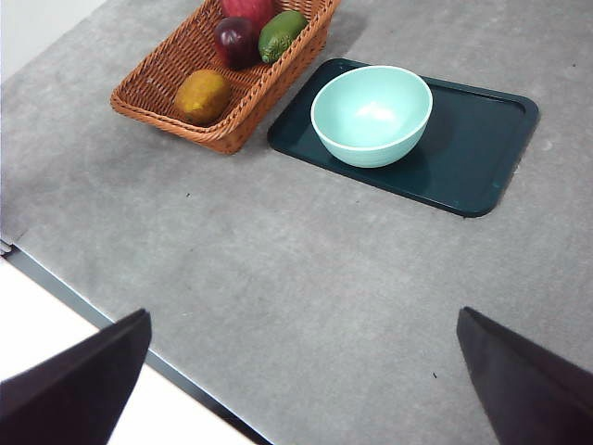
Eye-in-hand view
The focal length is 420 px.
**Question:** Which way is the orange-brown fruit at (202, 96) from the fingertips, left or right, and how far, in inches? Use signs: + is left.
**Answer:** +4.7

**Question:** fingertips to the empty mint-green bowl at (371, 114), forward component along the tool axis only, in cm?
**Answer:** 37.8

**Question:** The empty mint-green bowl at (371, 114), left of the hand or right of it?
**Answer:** right

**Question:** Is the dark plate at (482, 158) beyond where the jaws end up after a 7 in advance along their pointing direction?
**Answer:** Yes

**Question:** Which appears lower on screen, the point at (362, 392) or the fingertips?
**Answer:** The point at (362, 392)

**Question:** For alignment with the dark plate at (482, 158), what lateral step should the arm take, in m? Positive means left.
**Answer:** -0.179

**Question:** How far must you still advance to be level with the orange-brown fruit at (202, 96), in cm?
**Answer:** 40.6

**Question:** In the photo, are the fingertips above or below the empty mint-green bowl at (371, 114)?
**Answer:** Below

